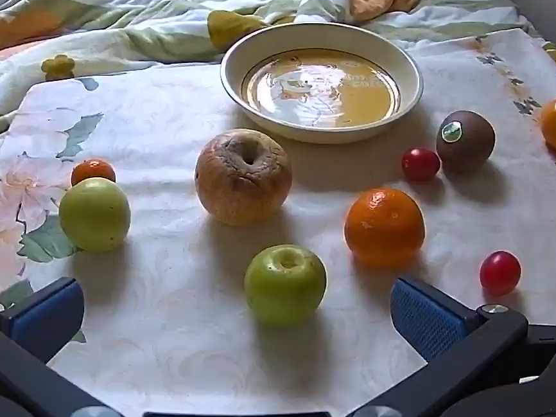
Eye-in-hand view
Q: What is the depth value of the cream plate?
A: about 48.1 centimeters
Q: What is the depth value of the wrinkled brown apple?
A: about 32.1 centimeters
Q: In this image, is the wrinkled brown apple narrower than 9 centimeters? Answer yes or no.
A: yes
